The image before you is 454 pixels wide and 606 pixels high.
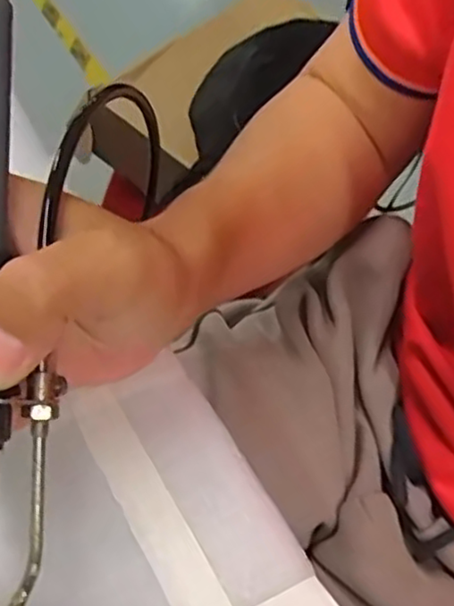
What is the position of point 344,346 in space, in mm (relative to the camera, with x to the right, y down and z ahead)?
(67, 29, 405)

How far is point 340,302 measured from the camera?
0.41 m

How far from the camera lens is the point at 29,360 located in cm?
16.3

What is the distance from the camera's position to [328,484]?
1.231 ft

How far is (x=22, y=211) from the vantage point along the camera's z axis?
19.2 centimetres

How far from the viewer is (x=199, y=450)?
24.9cm

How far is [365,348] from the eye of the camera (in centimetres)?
40.7

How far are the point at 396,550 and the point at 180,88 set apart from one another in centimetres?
61.0

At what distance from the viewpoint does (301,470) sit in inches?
14.46

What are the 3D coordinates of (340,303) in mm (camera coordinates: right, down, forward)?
(65, 4, 412)

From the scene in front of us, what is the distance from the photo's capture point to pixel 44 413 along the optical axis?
175mm

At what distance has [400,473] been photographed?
37.5cm

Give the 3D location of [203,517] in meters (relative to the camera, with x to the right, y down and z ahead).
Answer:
(-0.009, 0.078, 0.231)

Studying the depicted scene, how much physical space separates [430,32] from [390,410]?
190mm

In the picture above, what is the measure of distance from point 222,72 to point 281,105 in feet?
1.21

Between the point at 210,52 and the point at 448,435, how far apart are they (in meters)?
0.60
